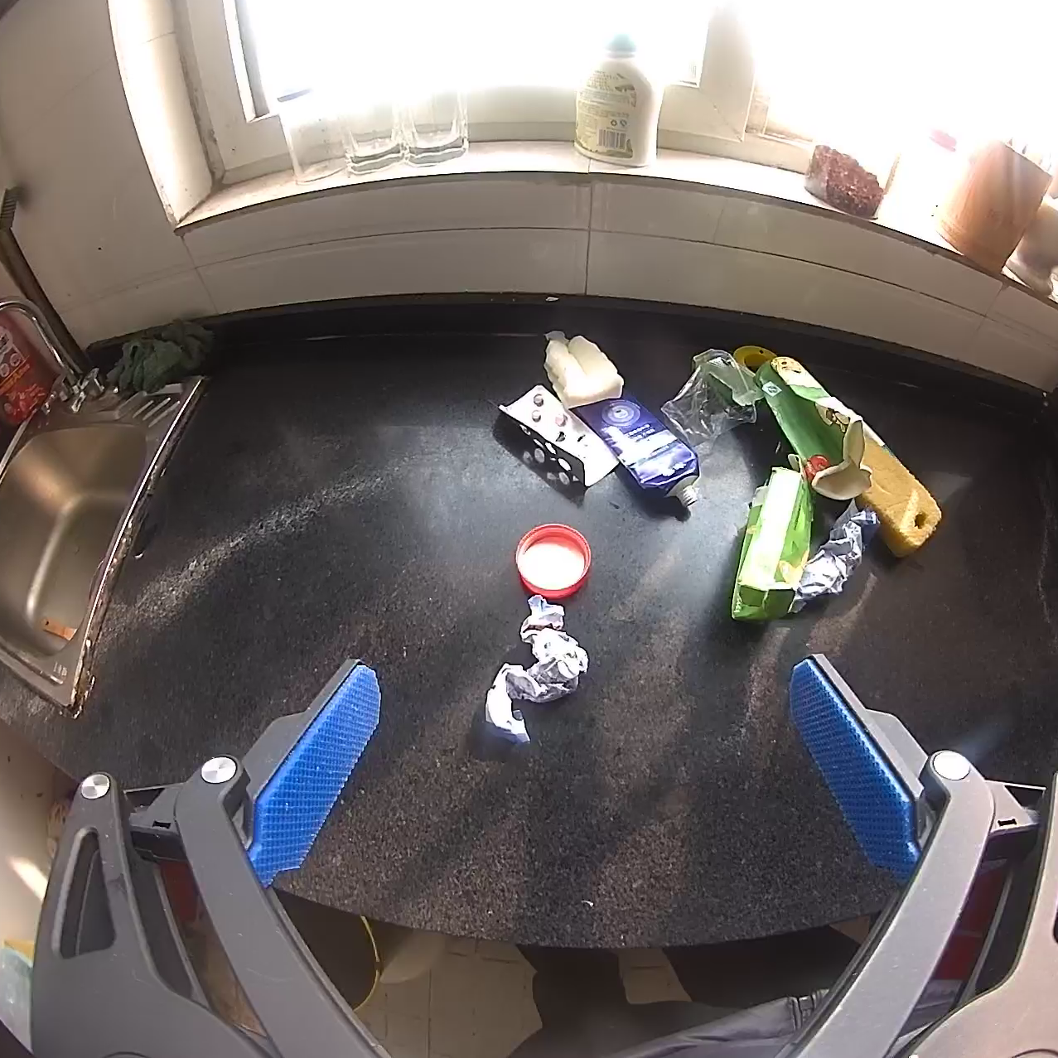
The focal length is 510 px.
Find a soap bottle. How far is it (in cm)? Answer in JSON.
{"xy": [620, 99], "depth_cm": 30.3}
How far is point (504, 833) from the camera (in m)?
0.265
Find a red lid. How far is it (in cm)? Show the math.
Pixel: (552, 558)
Endpoints: (518, 546), (587, 573)
Span in the image = sqrt((587 - 518)**2 + (573 - 546)**2) = 74 px
True span ~ 5.3 cm
Distance = focal length * true span / span in the image = 510 * 5.3 / 74 = 36.5 cm
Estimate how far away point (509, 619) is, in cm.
33.9
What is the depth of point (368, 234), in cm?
39.7
